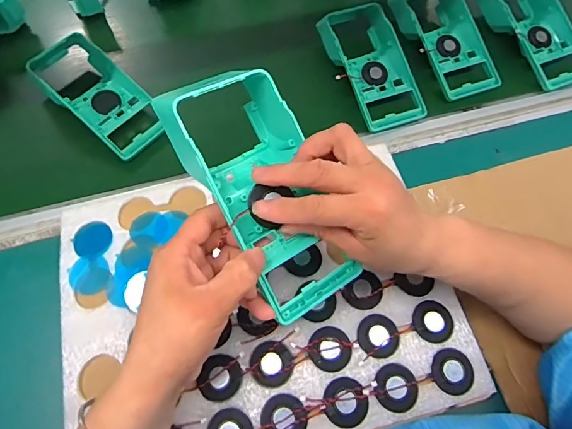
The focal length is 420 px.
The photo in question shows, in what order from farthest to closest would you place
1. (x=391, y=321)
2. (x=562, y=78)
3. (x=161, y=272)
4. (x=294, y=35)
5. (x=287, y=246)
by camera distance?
1. (x=294, y=35)
2. (x=562, y=78)
3. (x=391, y=321)
4. (x=287, y=246)
5. (x=161, y=272)

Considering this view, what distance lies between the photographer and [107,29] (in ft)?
2.114

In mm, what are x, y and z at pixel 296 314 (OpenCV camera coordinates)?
(7, 70, 303)

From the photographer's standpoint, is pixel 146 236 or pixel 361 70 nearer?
pixel 146 236

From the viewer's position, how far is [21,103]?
1.852ft

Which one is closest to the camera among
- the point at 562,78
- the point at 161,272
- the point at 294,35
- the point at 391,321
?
the point at 161,272

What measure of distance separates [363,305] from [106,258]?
0.230 m

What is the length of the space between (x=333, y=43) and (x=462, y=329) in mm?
387

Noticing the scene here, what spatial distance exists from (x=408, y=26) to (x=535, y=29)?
7.29 inches

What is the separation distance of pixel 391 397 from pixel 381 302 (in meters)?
0.073

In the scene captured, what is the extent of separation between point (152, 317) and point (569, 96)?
1.980ft

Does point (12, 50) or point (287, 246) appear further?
point (12, 50)

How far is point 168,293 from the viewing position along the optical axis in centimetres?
25.6

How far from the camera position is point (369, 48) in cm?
60.4

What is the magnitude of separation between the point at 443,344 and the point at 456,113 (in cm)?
33.3

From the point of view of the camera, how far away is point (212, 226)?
29.7cm

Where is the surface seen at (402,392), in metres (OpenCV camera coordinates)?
(0.090, 0.138, 0.337)

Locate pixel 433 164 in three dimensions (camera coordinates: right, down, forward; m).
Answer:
(0.178, -0.061, 0.510)

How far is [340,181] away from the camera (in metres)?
0.277

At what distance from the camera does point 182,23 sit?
657 millimetres

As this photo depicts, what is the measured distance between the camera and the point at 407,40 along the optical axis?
0.612 m

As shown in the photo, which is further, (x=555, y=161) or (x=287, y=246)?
(x=555, y=161)

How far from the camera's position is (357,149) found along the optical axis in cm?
28.7
